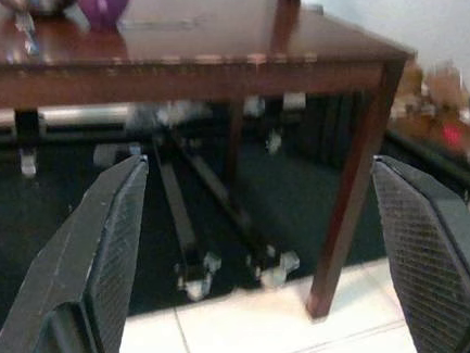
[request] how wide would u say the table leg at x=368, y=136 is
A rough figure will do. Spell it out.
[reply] Five centimetres.
